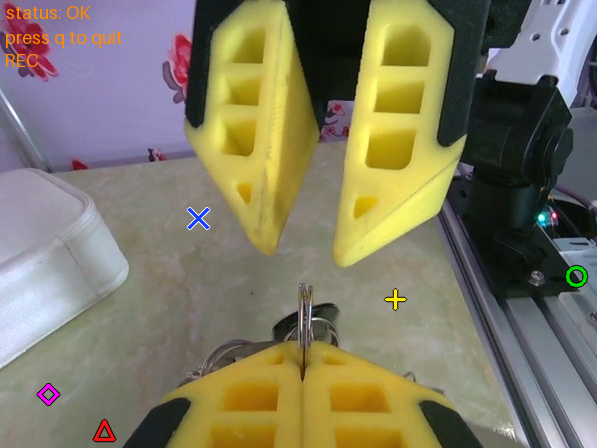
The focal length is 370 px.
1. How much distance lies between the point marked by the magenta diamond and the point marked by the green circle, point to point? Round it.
0.46m
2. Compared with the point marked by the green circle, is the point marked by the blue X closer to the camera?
No
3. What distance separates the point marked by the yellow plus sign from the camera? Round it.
0.34m
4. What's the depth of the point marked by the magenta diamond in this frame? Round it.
0.31m
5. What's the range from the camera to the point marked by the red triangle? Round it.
0.27m
